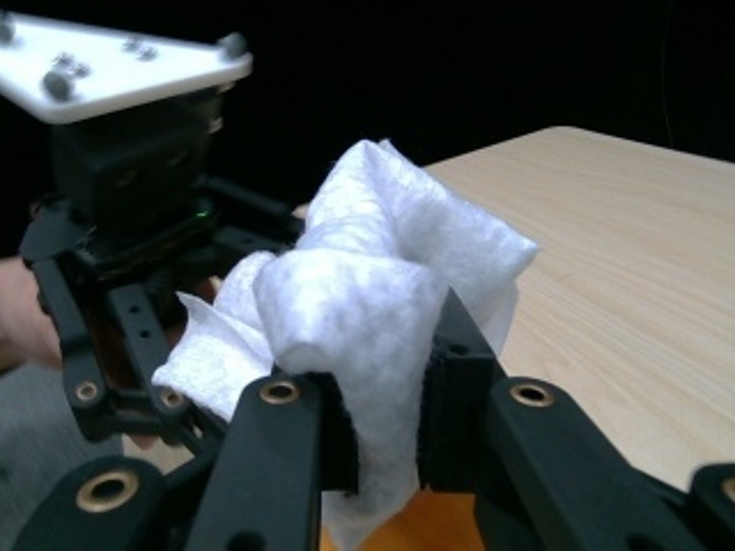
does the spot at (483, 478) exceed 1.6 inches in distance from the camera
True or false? True
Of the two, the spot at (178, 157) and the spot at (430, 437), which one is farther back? The spot at (178, 157)
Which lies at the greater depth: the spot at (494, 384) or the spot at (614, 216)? The spot at (614, 216)
